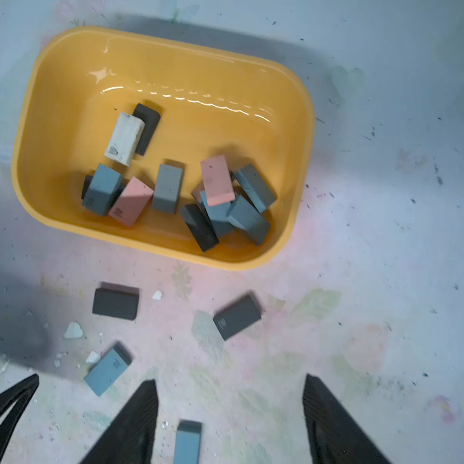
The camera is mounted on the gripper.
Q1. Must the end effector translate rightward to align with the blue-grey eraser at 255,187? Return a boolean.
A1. true

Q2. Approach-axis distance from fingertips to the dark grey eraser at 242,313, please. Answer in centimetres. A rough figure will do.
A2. 15 centimetres or so.

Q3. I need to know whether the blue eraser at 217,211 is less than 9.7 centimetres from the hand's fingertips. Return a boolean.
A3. false

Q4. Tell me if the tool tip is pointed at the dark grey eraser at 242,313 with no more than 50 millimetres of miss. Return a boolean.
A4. false

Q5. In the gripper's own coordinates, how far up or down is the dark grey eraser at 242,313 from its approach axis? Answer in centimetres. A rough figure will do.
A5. It's 9 centimetres down.

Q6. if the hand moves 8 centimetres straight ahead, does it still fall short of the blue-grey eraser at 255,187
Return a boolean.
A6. true

